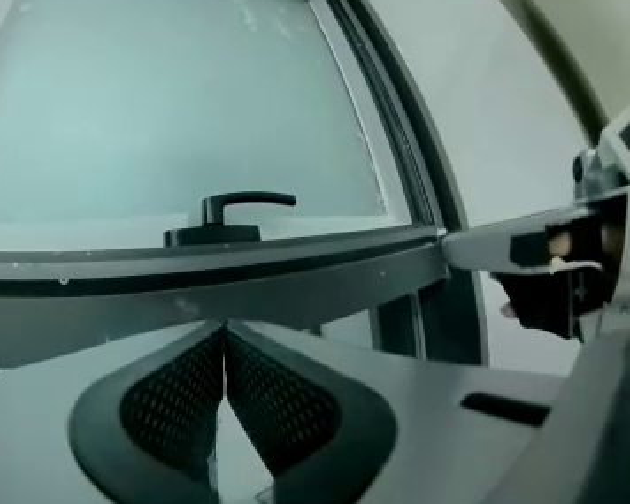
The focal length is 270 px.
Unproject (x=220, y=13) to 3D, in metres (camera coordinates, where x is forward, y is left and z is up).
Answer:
(0.383, 0.155, 0.479)

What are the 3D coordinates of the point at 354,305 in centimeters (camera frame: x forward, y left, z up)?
(36.1, -5.1, -6.8)

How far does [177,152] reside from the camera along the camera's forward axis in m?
0.305

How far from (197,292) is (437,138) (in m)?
0.525

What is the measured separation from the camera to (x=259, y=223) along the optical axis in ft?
1.170

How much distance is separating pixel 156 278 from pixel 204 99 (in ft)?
0.956

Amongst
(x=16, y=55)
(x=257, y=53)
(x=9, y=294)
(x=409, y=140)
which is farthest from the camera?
(x=409, y=140)

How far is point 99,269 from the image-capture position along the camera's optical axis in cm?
17.8

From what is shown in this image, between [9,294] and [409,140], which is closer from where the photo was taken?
[9,294]

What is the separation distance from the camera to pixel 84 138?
0.226 metres

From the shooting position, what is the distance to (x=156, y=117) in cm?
28.9

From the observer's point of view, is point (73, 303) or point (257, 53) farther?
point (257, 53)

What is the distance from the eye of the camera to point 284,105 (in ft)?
1.431

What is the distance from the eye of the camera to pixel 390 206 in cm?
54.2

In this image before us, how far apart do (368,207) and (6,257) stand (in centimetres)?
53.6

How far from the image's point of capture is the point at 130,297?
0.196m

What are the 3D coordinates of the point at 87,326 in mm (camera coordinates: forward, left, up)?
(171, 180, -73)

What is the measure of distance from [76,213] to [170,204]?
0.116 metres

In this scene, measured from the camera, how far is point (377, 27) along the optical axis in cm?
52.2

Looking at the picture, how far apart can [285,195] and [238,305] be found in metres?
0.157

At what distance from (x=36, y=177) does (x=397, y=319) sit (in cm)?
68.8

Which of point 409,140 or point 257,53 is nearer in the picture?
point 257,53

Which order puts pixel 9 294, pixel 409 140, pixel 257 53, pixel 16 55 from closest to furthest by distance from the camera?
pixel 9 294 < pixel 16 55 < pixel 257 53 < pixel 409 140
